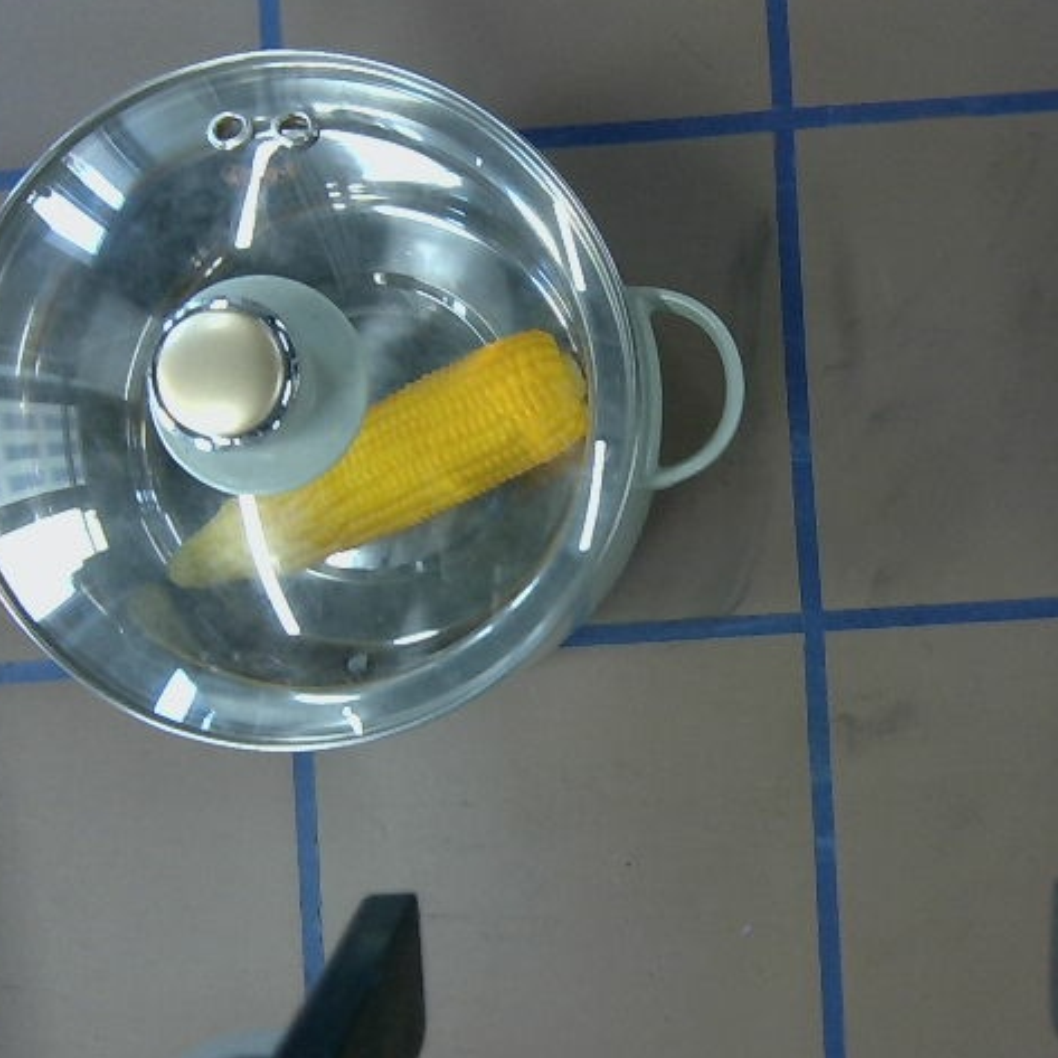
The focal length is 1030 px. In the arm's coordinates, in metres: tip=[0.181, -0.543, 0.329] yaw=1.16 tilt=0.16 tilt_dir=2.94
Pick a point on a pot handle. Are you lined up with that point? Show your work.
Pot handle: pixel (649, 300)
Spot straight below the gripper: (703, 691)
Offset right in the image ≈ -0.018 m
Offset up in the image ≈ 0.151 m
Image right, in the arm's axes = (cos(yaw), sin(yaw)) = (cos(1.16), sin(1.16)) = (0.399, 0.917)
Image up, in the arm's axes = (-sin(yaw), cos(yaw)) = (-0.917, 0.399)
Move = offset right · image right + offset up · image up = -0.018 · (0.399, 0.917) + 0.151 · (-0.917, 0.399) = (-0.146, 0.044) m
Goal = tip + move = (0.181, -0.543) + (-0.146, 0.044) = (0.035, -0.499) m
Distance to move = √((-0.146)² + 0.044²) = 0.152 m
Lined up (within 0.02 m)? 0.152 ≥ 0.02, so no
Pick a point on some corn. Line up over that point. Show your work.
Corn: pixel (495, 414)
Spot straight below the gripper: (703, 691)
Offset right in the image ≈ -0.079 m
Offset up in the image ≈ 0.116 m
Image right, in the arm's axes = (cos(yaw), sin(yaw)) = (cos(1.16), sin(1.16)) = (0.399, 0.917)
Image up, in the arm's axes = (-sin(yaw), cos(yaw)) = (-0.917, 0.399)
Move = offset right · image right + offset up · image up = -0.079 · (0.399, 0.917) + 0.116 · (-0.917, 0.399) = (-0.138, -0.026) m
Goal = tip + move = (0.181, -0.543) + (-0.138, -0.026) = (0.043, -0.569) m
Distance to move = √((-0.138)² + (-0.026)²) = 0.140 m
Lined up already (within 0.02 m)? 0.140 ≥ 0.02, so no
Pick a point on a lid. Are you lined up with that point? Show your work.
Lid: pixel (276, 235)
Spot straight below the gripper: (703, 691)
Offset right in the image ≈ -0.170 m
Offset up in the image ≈ 0.193 m
Image right, in the arm's axes = (cos(yaw), sin(yaw)) = (cos(1.16), sin(1.16)) = (0.399, 0.917)
Image up, in the arm's axes = (-sin(yaw), cos(yaw)) = (-0.917, 0.399)
Move = offset right · image right + offset up · image up = -0.170 · (0.399, 0.917) + 0.193 · (-0.917, 0.399) = (-0.245, -0.079) m
Goal = tip + move = (0.181, -0.543) + (-0.245, -0.079) = (-0.064, -0.622) m
Distance to move = √((-0.245)² + (-0.079)²) = 0.257 m
Lined up (within 0.02 m)? 0.257 ≥ 0.02, so no
